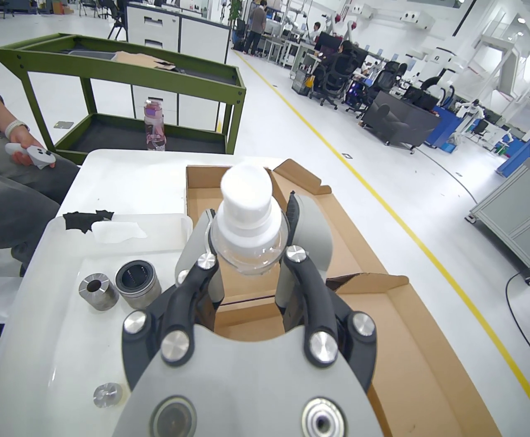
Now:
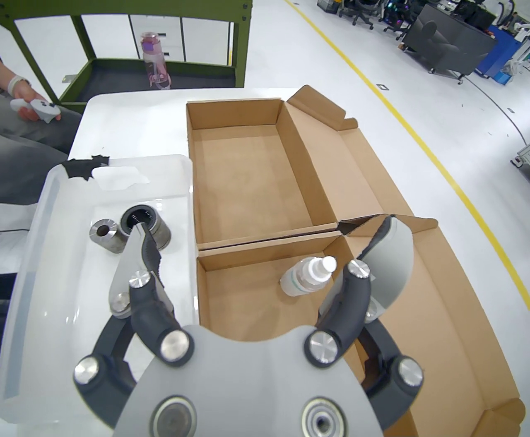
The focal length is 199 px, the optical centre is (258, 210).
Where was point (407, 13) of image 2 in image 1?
[365, 98]
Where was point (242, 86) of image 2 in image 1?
[232, 153]
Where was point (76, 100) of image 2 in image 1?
[71, 148]
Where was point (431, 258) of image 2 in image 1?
[406, 312]
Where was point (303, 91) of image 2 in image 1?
[287, 163]
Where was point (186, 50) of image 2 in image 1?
[179, 114]
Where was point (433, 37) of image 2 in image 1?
[387, 116]
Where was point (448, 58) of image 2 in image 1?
[400, 133]
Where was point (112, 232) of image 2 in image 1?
[104, 288]
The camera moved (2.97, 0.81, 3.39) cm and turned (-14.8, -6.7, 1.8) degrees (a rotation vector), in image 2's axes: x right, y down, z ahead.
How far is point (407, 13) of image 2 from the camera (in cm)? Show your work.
In image 1: (365, 98)
Lens distortion: too large to triangulate
Depth ≈ 285.3 cm
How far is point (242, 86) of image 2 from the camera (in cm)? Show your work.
In image 1: (232, 153)
Lens distortion: small
Without the rotation = (232, 153) rotated by (14.8, 6.7, -1.8) degrees = (251, 93)
Parallax in x = 251 - 242 = 9 px, too small to triangulate
Depth ≈ 64.9 cm
